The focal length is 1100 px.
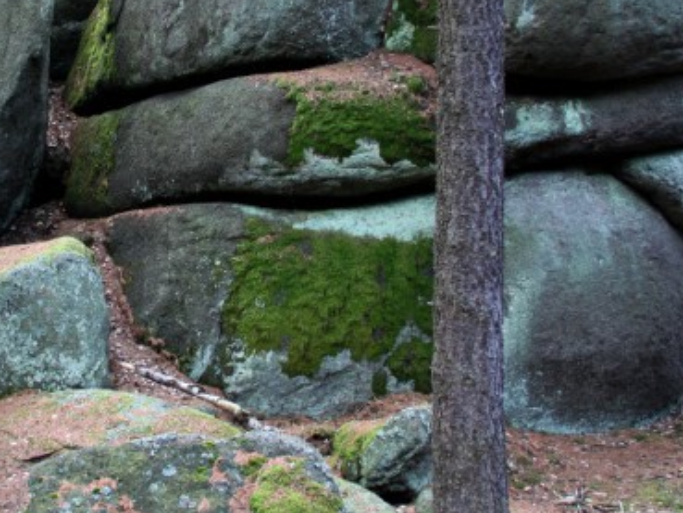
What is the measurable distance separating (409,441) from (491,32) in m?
3.73

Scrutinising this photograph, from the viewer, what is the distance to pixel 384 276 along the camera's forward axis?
35.3 ft

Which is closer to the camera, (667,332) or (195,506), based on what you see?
(195,506)

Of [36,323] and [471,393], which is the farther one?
[36,323]

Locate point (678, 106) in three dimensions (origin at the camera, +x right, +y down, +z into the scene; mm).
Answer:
(3306, -1514, 11417)

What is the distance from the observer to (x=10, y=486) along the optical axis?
731 centimetres

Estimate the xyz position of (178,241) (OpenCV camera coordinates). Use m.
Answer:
(-1.61, -0.14, 10.81)

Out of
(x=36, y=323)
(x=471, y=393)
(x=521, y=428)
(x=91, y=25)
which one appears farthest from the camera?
(x=91, y=25)

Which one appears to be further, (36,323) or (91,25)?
(91,25)

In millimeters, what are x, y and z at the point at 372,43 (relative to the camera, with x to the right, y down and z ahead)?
(320, -2199, 11373)

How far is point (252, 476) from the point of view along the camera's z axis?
6.74 m

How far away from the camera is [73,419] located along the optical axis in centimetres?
829

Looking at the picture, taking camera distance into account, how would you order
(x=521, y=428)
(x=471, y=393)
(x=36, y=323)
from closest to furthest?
(x=471, y=393) → (x=36, y=323) → (x=521, y=428)

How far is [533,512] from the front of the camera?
8.93 metres

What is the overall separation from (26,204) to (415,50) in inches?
180

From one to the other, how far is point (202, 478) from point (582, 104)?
20.0 feet

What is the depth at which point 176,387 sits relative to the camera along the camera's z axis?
10012 millimetres

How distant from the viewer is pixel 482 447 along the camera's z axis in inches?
247

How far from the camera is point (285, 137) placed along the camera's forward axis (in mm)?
10584

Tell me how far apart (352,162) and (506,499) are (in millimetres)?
4925

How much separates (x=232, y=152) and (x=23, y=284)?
264 cm

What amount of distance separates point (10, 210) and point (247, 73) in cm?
291

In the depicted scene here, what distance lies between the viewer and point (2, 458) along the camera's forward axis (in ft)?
25.4
